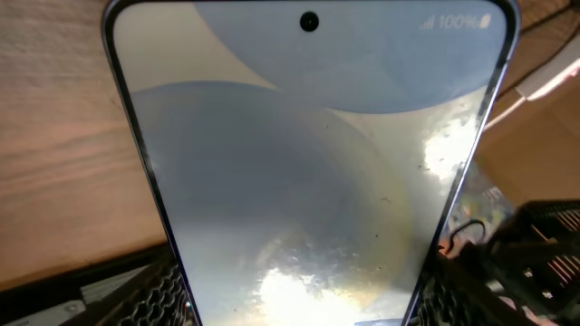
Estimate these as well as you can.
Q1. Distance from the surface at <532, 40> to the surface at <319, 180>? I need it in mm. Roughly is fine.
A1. about 375 mm

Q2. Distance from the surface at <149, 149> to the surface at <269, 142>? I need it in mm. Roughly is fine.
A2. about 28 mm

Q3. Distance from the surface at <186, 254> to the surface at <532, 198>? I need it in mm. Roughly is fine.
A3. about 988 mm

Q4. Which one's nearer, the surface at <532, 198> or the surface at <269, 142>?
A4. the surface at <269, 142>

